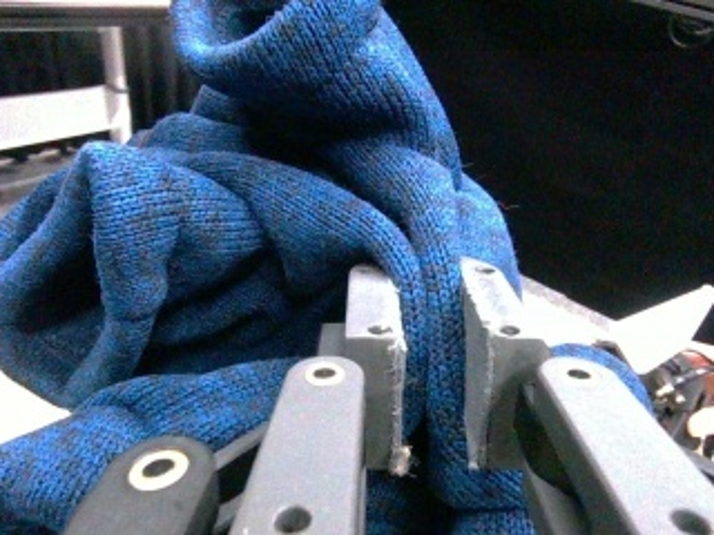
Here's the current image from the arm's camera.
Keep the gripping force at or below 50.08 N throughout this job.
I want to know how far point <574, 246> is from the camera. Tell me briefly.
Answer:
Point <574, 246> lies at roughly 1330 millimetres from the camera.
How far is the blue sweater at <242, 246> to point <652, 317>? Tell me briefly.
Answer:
Going straight from the blue sweater at <242, 246> to point <652, 317> covers 392 millimetres.
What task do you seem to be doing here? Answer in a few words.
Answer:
Grasping a piece of knit fabric
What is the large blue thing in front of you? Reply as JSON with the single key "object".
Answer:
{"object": "knit garment or cloth"}
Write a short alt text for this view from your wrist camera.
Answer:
Gray gripper pinching blue knit fabric
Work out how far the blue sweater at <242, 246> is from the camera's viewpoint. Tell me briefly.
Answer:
The estimated depth of the blue sweater at <242, 246> from the camera is 107 millimetres.
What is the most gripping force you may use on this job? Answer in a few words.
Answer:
50.08 N
